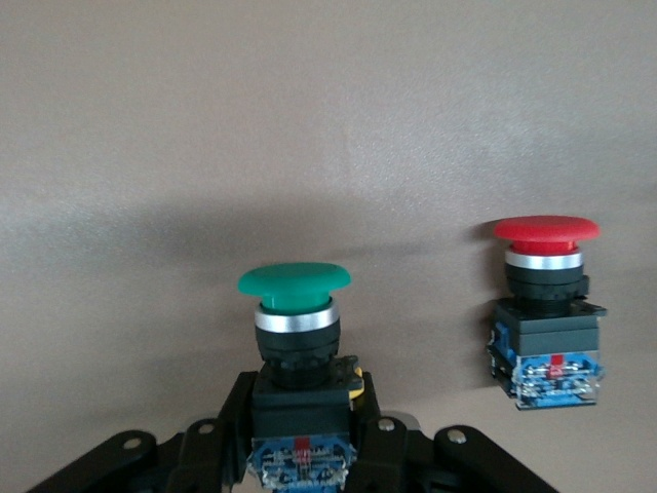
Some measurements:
Quick check: width of the green-capped button located at [295, 288]? Answer in mm. Leave out the unit. 32
Which one's further back, the red-capped button located at [537, 235] or the green-capped button located at [295, 288]? red-capped button
Could you tell me how far apart the red-capped button located at [537, 235] and the green-capped button located at [295, 288] really are? Answer in mm. Leave out the unit. 96
